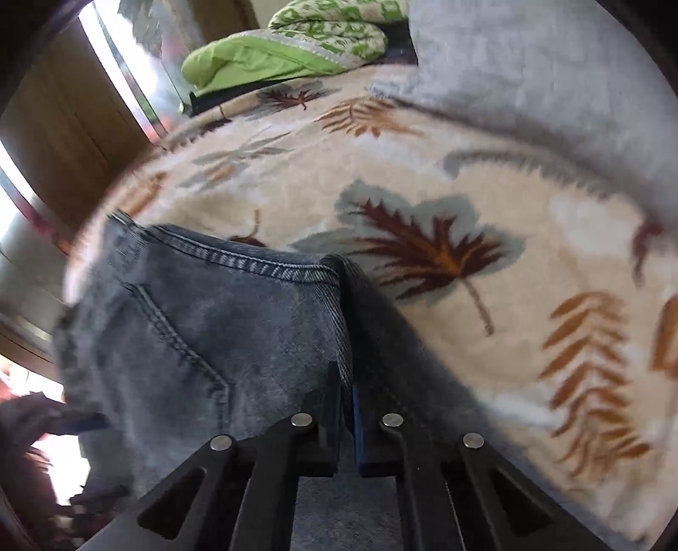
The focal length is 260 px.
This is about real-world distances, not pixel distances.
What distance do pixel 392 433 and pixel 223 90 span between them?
1.946 ft

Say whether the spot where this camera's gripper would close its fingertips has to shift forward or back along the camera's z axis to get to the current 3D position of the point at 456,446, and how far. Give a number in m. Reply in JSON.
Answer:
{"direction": "back", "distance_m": 0.067}

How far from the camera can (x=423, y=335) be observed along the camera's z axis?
0.143 meters

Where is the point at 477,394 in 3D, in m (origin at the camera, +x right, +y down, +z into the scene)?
(0.070, 0.050, 0.118)

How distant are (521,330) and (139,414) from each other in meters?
0.254

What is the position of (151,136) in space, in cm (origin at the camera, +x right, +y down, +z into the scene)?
(-67.5, -57.0, 58.6)

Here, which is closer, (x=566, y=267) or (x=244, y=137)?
(x=566, y=267)

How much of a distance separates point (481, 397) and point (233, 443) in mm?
117

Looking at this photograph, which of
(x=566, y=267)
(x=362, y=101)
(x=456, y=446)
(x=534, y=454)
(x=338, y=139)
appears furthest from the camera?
(x=362, y=101)

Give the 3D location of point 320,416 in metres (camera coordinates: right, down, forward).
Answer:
(-0.008, 0.039, 0.080)

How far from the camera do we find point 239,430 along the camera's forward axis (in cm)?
11.7

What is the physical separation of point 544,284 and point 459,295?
7.3 centimetres

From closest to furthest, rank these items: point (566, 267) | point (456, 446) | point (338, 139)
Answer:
point (456, 446), point (566, 267), point (338, 139)

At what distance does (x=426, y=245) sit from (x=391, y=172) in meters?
0.088

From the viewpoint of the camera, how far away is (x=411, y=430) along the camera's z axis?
0.069 m

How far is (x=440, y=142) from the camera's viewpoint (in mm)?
232

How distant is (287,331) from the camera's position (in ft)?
0.449

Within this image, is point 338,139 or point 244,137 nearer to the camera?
point 338,139

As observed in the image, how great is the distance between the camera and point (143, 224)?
0.743 feet

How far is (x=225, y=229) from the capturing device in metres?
0.199

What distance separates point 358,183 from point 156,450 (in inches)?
9.93

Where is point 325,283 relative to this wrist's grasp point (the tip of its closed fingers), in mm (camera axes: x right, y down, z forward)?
(-11, -45, 7)

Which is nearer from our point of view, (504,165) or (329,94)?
(504,165)

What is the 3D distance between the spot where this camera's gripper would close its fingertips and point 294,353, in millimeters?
28

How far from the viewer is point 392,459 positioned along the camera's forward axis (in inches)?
2.46

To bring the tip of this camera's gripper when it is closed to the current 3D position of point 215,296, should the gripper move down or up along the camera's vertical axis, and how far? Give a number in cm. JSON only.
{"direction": "up", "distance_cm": 3.8}

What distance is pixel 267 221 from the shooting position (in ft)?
0.650
